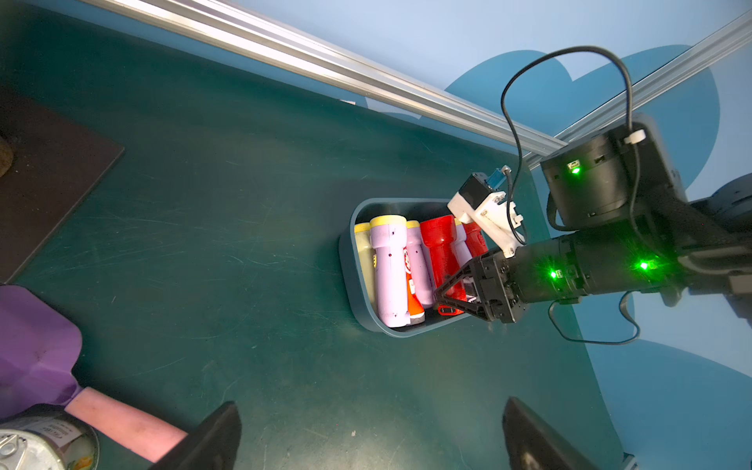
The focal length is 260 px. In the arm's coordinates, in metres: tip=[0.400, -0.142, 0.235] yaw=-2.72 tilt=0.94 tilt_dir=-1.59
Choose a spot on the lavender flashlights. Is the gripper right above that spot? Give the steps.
Lavender flashlights: at (389, 272)
Spot straight below the gripper: (265, 370)
Gap right in the image ~ 0.109 m
Gap up in the image ~ 0.096 m
Image right, in the arm's axes = (cos(yaw), sin(yaw)) = (cos(-2.72), sin(-2.72)) = (-0.912, -0.409)
Image up, in the arm's axes = (-sin(yaw), cos(yaw)) = (0.409, -0.912)
Move = gap right * image right + gap up * image up = 0.109 * (-0.912, -0.409) + 0.096 * (0.409, -0.912) = (-0.060, -0.132) m
New position = tip + move = (0.400, -0.142) + (-0.060, -0.132) = (0.340, -0.274) m
Length of the move = sqrt((-0.060)**2 + (-0.132)**2) = 0.145 m
Lined up (within 0.02 m)? 0.145 >= 0.02, so no
